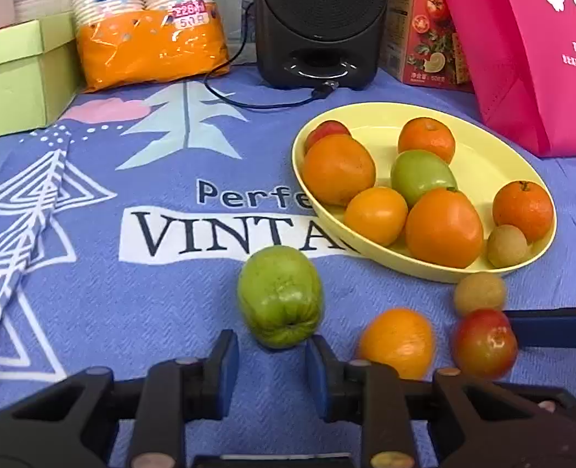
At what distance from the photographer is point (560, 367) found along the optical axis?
162mm

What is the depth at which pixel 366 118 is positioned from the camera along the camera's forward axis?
31.6cm

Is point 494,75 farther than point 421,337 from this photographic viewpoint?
Yes

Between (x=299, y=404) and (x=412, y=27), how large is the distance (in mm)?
377

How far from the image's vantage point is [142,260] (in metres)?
0.19

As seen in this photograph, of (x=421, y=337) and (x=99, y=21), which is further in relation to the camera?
(x=99, y=21)

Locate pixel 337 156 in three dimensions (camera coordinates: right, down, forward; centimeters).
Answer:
(2.8, -4.3, 22.5)

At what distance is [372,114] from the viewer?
31.8 cm

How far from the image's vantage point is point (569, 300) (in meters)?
0.20

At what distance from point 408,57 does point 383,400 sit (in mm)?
395

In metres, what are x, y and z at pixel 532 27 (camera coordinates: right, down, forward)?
(0.222, -0.187, 0.288)

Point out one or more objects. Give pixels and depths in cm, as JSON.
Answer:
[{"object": "yellow plate", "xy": [475, 146], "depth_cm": 30.8}]

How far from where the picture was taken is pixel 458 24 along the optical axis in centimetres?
33.7

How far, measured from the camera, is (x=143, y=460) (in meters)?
0.06

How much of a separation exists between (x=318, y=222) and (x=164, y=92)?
21.7 centimetres

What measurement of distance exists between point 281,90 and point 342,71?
65 millimetres

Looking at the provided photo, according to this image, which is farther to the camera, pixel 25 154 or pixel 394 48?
pixel 394 48

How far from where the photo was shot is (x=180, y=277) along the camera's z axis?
187 millimetres
